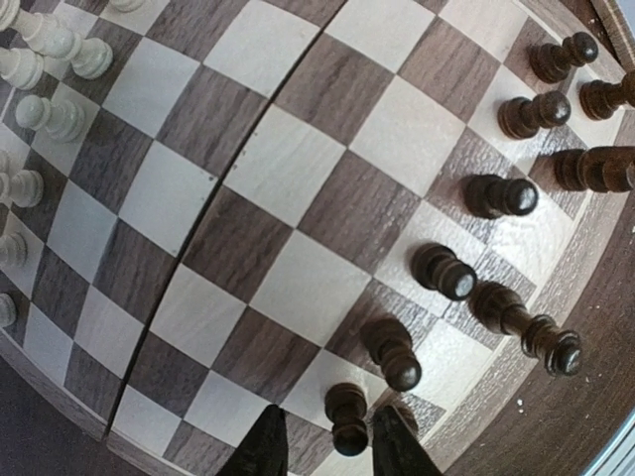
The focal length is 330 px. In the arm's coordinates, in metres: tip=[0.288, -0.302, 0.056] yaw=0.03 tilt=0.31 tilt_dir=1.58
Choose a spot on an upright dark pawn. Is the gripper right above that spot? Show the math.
Upright dark pawn: pixel (348, 420)
Where the gripper would land: (330, 395)
Gap right in the picture: about 0.006 m
Gap up in the picture: about -0.003 m
Picture right, in the arm's axes = (cos(yaw), sin(yaw)) = (cos(0.03), sin(0.03)) = (1.000, 0.030)
Picture up, in the arm's axes = (-sin(yaw), cos(yaw)) = (-0.030, 1.000)
Move = gap right * picture right + gap up * picture up = 0.006 * (1.000, 0.030) + (-0.003) * (-0.030, 1.000) = (0.006, -0.003) m
Target = tip + move = (0.288, -0.302) + (0.006, -0.003) = (0.294, -0.305) m
Distance to move = sqrt(0.006^2 + (-0.003)^2) = 0.007 m
Lined up (within 0.02 m)? 0.007 < 0.02, so yes
